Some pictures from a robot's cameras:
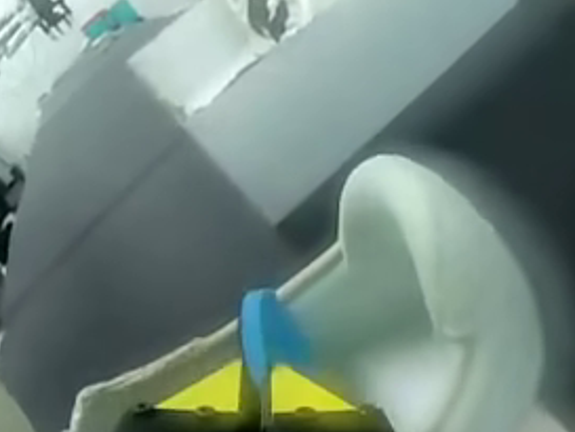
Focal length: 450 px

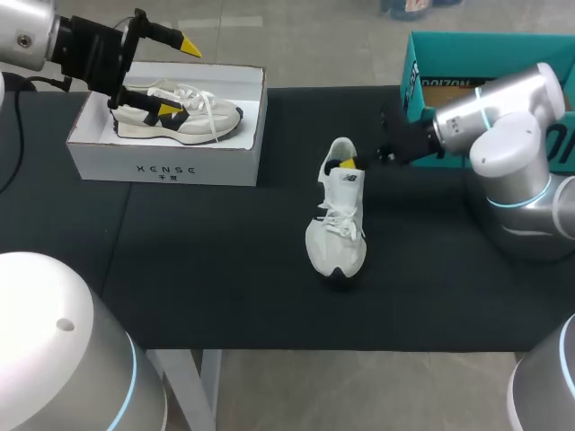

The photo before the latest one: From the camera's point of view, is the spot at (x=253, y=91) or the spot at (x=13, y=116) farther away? The spot at (x=13, y=116)
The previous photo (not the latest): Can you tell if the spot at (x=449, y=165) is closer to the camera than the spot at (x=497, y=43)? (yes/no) Yes
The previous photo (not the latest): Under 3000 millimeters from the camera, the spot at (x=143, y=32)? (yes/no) Yes
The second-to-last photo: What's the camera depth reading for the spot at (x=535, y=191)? About 204 millimeters
